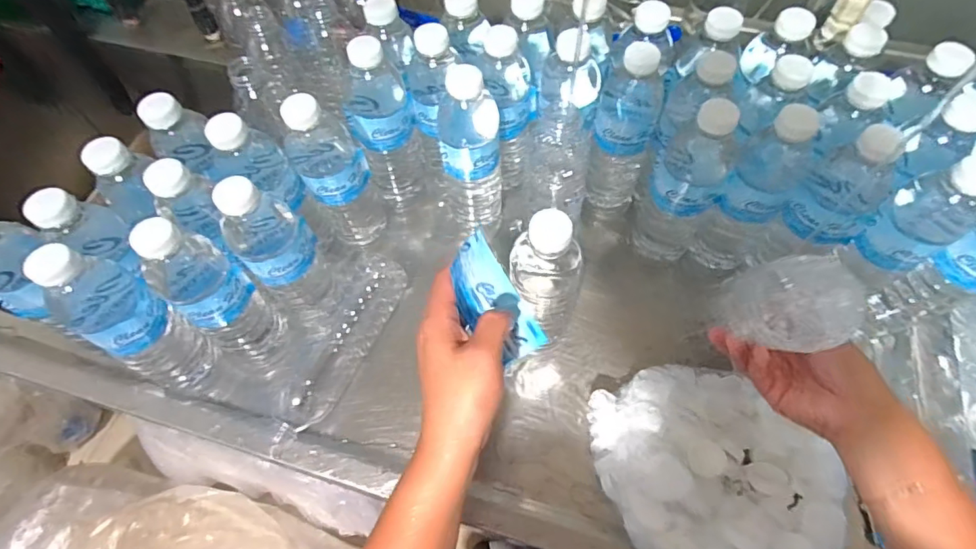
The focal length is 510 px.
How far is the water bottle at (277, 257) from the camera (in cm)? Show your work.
Endpoints: (215, 183), (336, 329)
Physical span ~ 17.7 cm
Span in pixels = sqrt((336 - 215)**2 + (329 - 183)**2) = 190 px
Distance from the camera = focal length * physical span / span in pixels = 510 * 17.7 / 190 = 47.5 cm
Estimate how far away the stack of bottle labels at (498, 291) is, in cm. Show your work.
Endpoints: (461, 243), (533, 353)
Physical span ~ 9.5 cm
Span in pixels = sqrt((533 - 461)**2 + (353 - 243)**2) = 131 px
Distance from the camera = focal length * physical span / span in pixels = 510 * 9.5 / 131 = 37.0 cm
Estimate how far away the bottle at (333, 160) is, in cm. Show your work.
Endpoints: (287, 97), (380, 237)
Physical span ~ 17.2 cm
Span in pixels = sqrt((380 - 287)**2 + (237 - 97)**2) = 168 px
Distance from the camera = focal length * physical span / span in pixels = 510 * 17.2 / 168 = 52.2 cm
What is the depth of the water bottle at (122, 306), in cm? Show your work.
Endpoints: (28, 255), (210, 371)
Physical span ~ 18.8 cm
Span in pixels = sqrt((210 - 28)**2 + (371 - 255)**2) = 216 px
Distance from the camera = focal length * physical span / span in pixels = 510 * 18.8 / 216 = 44.4 cm
